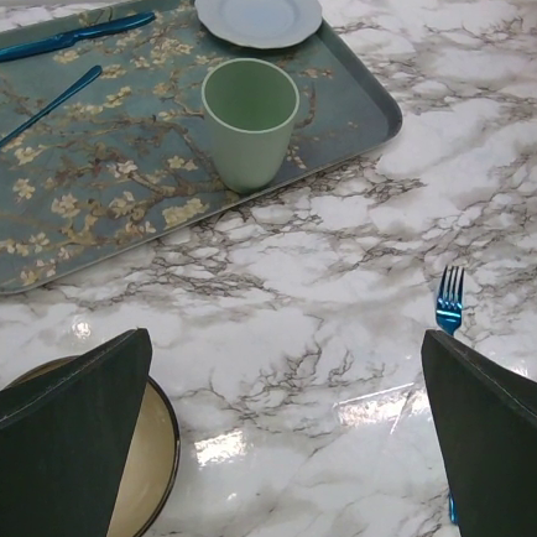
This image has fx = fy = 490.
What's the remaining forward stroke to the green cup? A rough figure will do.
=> 31 centimeters.
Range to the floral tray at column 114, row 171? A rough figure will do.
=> 46 centimeters.
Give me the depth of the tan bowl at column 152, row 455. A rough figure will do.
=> 35 centimeters.
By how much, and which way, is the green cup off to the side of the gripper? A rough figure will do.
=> 4 centimeters to the left.
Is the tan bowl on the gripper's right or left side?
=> Left.
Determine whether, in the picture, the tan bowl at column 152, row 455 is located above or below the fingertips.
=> Below.
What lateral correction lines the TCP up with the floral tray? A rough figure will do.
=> 18 centimeters to the left.
